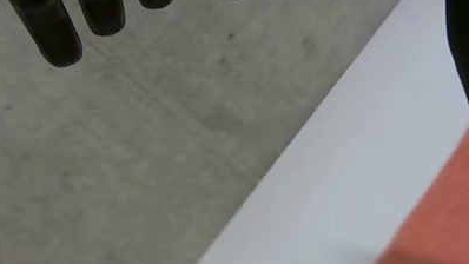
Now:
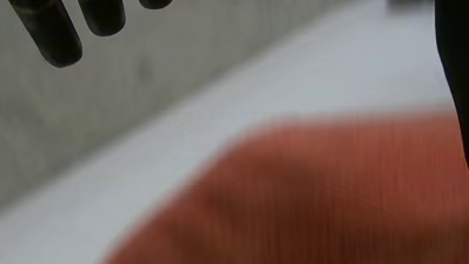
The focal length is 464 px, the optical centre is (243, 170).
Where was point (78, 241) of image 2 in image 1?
[337, 198]
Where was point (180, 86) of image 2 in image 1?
[343, 43]
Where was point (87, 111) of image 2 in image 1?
[272, 96]
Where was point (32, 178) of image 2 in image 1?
[248, 170]
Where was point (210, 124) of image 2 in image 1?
[402, 60]
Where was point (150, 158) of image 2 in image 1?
[357, 112]
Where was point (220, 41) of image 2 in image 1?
out of view
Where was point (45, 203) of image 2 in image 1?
[272, 185]
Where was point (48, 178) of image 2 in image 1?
[261, 166]
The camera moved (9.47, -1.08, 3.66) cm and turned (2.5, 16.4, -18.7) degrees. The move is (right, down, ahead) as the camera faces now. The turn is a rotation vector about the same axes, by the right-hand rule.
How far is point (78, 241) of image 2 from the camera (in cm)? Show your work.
Same point in image 1: (337, 198)
Lens distortion: small
Without the rotation = (337, 198) rotated by (-2.5, -16.4, 18.7) degrees = (188, 225)
Disparity in x = 188 − 78 = 110 px
Pixels from centre = 188 − 243 = -55 px
Depth = (focal length × move right − pixels from centre × move ahead) ÷ disparity = (464 × 9.47 − (-55) × 3.66) ÷ 110 = (4394.08 − (-201.3)) ÷ 110 = 4595.38 ÷ 110 = 41.8 cm
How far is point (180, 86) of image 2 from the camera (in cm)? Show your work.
Same point in image 1: (343, 43)
Lens distortion: small
Without the rotation = (343, 43) rotated by (-2.5, -16.4, 18.7) degrees = (241, 84)
Disparity in x = 241 − 180 = 61 px
Pixels from centre = 241 − 243 = -2 px
Depth = (focal length × move right − pixels from centre × move ahead) ÷ disparity = (464 × 9.47 − (-2) × 3.66) ÷ 61 = (4394.08 − (-7.32)) ÷ 61 = 4401.4 ÷ 61 = 72.2 cm
